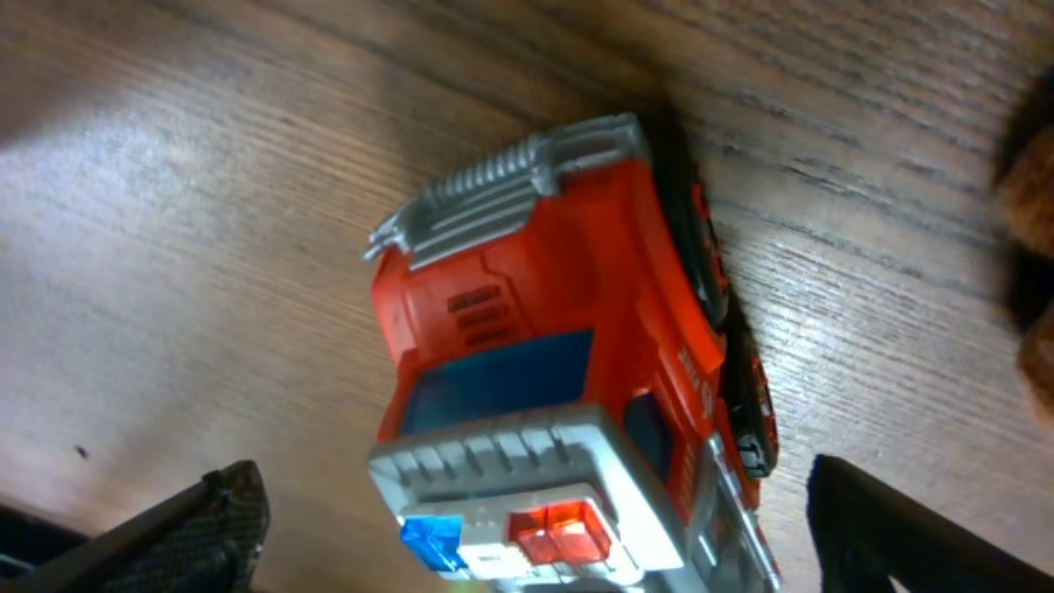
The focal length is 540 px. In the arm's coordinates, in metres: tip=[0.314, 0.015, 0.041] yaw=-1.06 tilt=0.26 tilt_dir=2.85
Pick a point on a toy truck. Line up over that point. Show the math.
Toy truck: at (572, 455)
Going straight down, the gripper lands at: (561, 314)
Gap right in the picture: about 0.009 m
Gap up in the picture: about 0.030 m, after correcting for the viewing angle (in raw pixels, the point is below the landing spot)
Picture right, in the arm's axes = (cos(yaw), sin(yaw)) = (cos(-1.06), sin(-1.06)) = (0.489, -0.872)
Picture up, in the arm's axes = (-sin(yaw), cos(yaw)) = (0.872, 0.489)
Move = gap right * picture right + gap up * picture up = 0.009 * (0.489, -0.872) + 0.030 * (0.872, 0.489) = (0.031, 0.007) m
Goal = tip + move = (0.314, 0.015) + (0.031, 0.007) = (0.345, 0.022) m
Length of the move = sqrt(0.031^2 + 0.007^2) = 0.032 m
Already lined up (within 0.02 m)? 0.032 >= 0.02, so no
